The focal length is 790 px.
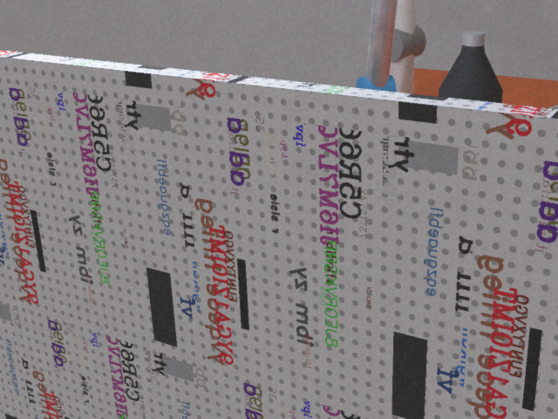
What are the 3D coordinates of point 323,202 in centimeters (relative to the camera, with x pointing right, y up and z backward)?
(3.0, 0.5, -52.9)

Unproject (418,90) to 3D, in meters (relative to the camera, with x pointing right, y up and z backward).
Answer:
(0.369, 0.314, -2.064)

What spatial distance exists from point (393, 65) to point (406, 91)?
6.1 centimetres

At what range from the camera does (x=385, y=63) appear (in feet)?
4.735

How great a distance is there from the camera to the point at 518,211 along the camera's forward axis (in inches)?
18.05

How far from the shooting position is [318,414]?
59.8 cm

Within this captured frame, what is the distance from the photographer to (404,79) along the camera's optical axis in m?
1.675

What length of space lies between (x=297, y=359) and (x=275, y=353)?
0.063ft

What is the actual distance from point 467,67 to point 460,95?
39 millimetres

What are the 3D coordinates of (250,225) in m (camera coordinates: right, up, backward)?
(-0.020, -0.012, -0.569)

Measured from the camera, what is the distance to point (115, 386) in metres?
0.717

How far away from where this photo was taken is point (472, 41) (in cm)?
105.2

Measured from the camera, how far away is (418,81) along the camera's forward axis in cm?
215.7

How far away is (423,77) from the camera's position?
2205 mm

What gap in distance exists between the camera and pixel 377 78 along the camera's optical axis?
1459 millimetres

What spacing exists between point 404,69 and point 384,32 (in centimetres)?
27.2
